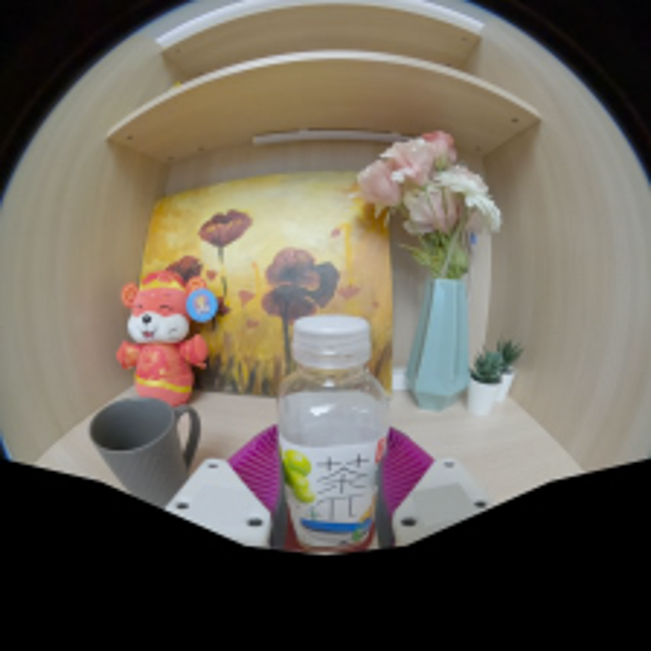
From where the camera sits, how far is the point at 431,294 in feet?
1.11

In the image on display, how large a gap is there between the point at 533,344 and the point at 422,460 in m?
0.37

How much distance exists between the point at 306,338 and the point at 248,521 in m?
0.08

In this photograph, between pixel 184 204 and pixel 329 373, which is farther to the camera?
pixel 184 204

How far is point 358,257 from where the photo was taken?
0.40m

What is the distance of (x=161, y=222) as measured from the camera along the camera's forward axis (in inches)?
16.78

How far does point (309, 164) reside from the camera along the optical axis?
1.415 feet

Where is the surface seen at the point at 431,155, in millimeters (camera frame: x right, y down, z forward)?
(136, -218, 252)

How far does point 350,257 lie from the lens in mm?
398

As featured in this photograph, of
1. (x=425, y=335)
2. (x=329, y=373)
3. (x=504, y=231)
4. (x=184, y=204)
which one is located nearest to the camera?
(x=329, y=373)

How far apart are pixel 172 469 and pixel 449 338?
0.35 metres

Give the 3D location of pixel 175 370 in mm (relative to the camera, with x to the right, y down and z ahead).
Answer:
(-232, 71, 339)

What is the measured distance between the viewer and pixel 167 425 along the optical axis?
0.590ft

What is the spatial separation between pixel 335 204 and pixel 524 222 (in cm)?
34.3

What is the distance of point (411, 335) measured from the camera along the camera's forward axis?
489 mm

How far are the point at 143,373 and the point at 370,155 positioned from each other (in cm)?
56.7

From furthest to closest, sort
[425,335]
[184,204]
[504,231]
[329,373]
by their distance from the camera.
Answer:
[184,204]
[504,231]
[425,335]
[329,373]

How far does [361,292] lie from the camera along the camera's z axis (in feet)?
1.30

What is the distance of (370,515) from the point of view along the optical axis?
0.367 ft

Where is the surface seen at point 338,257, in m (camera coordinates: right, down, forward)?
(0.020, -0.108, 0.399)

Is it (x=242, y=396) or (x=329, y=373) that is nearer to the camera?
(x=329, y=373)

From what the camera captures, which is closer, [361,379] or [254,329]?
[361,379]

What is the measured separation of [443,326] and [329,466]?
283 millimetres
